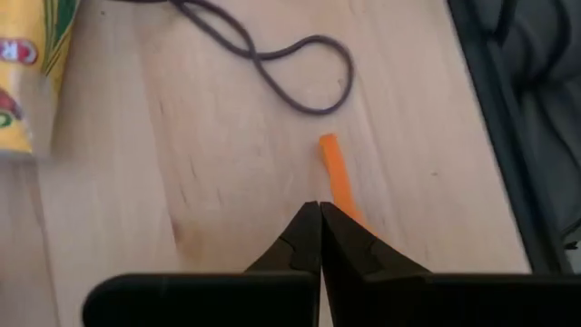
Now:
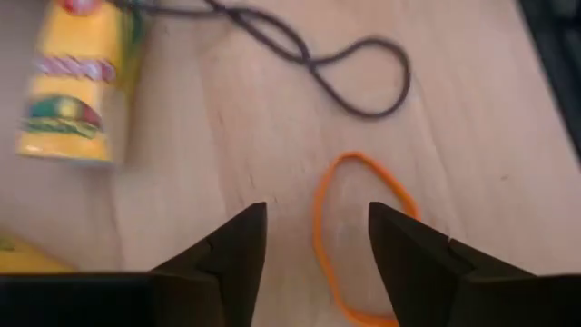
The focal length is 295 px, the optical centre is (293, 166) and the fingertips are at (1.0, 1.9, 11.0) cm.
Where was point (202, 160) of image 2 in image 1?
[142, 153]
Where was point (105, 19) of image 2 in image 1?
out of view
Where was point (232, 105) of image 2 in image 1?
[175, 97]
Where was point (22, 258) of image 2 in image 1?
out of view
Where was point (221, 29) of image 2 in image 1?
[164, 17]
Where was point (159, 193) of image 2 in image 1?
[94, 186]
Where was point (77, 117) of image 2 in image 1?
out of view
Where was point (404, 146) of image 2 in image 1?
[346, 144]
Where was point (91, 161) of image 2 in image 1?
[8, 151]
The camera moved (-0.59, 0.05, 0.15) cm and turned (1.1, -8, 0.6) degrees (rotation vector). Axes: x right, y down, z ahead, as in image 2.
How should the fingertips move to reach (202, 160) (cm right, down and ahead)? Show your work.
Same point in image 1: (142, 153)
Lens distortion: small, but the shift is too small to rely on once the turn is undone
Depth ≈ 12.9 cm
Right of the camera = (x - centre x) · depth / focal length = (202 - 293) · 12.9 / 295 = -4.0 cm
Down from the camera = (y - centre y) · depth / focal length = (160 - 166) · 12.9 / 295 = -0.3 cm
Offset = (right, down, depth) - fingertips = (-4.0, -0.3, 12.9) - (1.0, 1.9, 11.0) = (-5.0, -2.2, 1.9) cm
Would closing now pinch that exact spot? no
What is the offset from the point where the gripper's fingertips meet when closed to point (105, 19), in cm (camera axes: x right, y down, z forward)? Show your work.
Same point in image 1: out of view, so can't triangulate
Depth ≈ 11.1 cm
Right of the camera = (x - centre x) · depth / focal length = (105 - 293) · 11.1 / 295 = -7.1 cm
Down from the camera = (y - centre y) · depth / focal length = (19 - 166) · 11.1 / 295 = -5.5 cm
Offset = (right, down, depth) - fingertips = (-7.1, -5.5, 11.1) - (1.0, 1.9, 11.0) = (-8.1, -7.4, 0.1) cm
Would closing now pinch that exact spot? no
